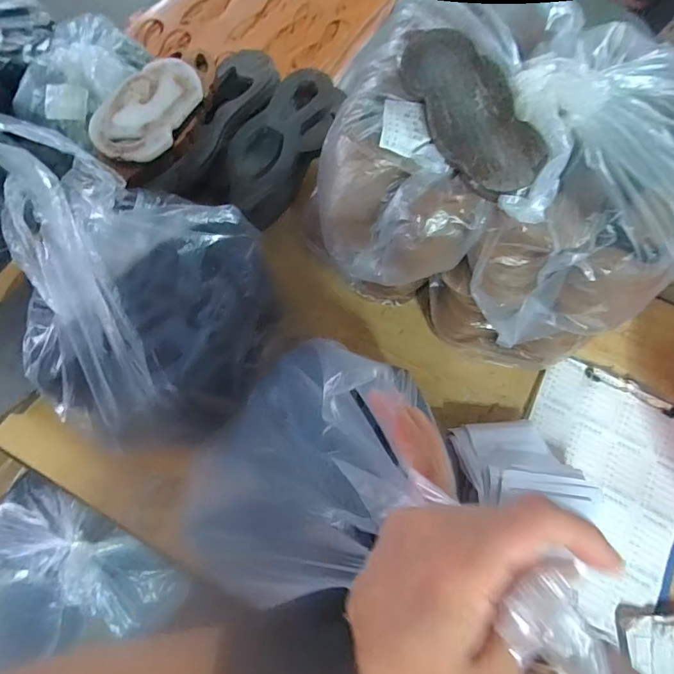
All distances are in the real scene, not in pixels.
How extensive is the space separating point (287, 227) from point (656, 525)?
0.617m

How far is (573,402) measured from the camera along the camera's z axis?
1.916 ft

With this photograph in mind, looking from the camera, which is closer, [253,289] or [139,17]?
[253,289]

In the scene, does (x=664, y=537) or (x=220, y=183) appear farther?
(x=220, y=183)

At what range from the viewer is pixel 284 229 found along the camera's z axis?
664 mm

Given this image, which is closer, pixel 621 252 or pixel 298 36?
pixel 621 252

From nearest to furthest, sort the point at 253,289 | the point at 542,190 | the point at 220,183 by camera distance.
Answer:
1. the point at 542,190
2. the point at 253,289
3. the point at 220,183

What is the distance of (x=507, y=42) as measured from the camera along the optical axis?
17.49 inches

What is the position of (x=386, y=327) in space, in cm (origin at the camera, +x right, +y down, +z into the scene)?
(6.8, -1.3, 61.8)

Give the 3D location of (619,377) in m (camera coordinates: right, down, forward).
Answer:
(0.380, 0.054, 0.601)

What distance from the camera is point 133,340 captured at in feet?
1.450

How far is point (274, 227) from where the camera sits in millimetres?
658

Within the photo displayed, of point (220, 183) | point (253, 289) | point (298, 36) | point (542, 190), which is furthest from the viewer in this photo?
point (298, 36)

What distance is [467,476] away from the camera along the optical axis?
1.578ft

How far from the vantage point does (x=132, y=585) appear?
2.961 feet

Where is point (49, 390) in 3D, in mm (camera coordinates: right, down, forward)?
(-293, 54, 455)

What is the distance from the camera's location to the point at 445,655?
15.7cm

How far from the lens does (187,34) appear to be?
137.0cm

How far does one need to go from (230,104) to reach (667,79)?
533 mm

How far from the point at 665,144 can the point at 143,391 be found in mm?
540

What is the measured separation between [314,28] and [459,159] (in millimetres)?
1251

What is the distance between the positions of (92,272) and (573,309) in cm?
47.5

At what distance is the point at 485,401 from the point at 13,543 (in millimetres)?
976
